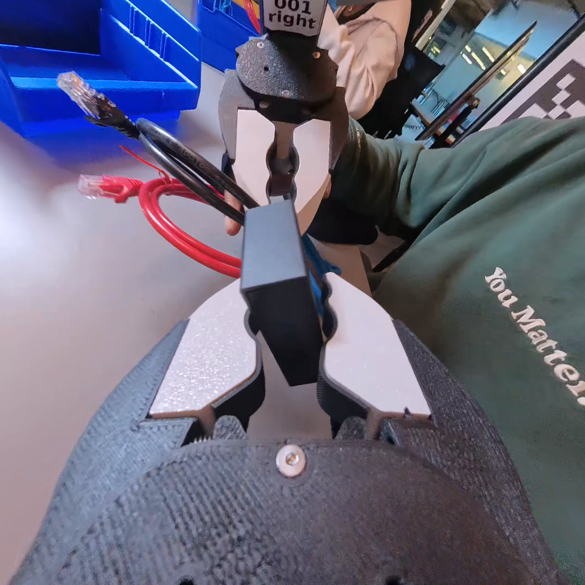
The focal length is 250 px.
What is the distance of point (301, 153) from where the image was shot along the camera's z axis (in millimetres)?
171

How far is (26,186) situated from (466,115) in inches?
44.40

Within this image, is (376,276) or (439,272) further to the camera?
(376,276)

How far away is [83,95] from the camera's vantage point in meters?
0.125

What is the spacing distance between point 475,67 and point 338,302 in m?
6.450

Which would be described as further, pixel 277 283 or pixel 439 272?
pixel 439 272

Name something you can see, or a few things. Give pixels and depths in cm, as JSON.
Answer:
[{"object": "free black plug", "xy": [85, 98], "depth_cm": 12.5}, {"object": "black switch", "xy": [278, 294], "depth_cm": 8.7}, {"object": "grey table", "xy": [79, 300], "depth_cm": 17.3}, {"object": "green sleeve", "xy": [474, 221], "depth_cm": 27.4}]

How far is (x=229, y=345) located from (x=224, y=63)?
0.789 m

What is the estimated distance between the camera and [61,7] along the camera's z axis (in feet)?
0.913

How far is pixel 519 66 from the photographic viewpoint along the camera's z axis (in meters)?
4.167

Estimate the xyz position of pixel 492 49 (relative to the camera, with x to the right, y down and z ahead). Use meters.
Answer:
(3.362, -4.084, 4.126)

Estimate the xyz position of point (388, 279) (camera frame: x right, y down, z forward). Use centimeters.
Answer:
(13.1, -1.7, 33.4)

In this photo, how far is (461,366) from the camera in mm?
235

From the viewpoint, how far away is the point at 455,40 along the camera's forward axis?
432.0 cm

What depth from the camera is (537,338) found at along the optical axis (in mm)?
203

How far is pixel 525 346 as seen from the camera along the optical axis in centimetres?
20.6

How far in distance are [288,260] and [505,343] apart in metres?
0.235

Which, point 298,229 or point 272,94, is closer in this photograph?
point 298,229
